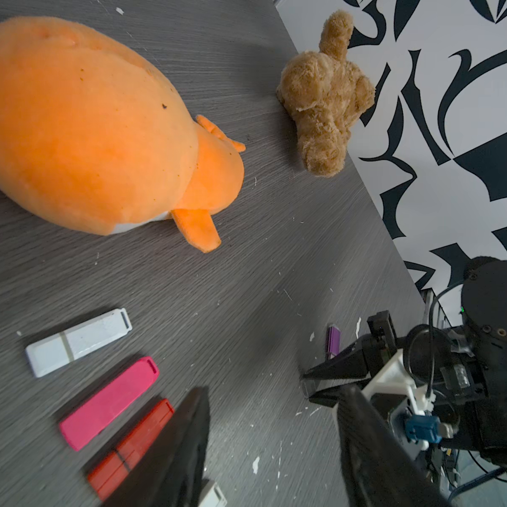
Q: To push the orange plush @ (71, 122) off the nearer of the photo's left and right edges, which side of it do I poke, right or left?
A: right
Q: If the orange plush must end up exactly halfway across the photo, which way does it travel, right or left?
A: right
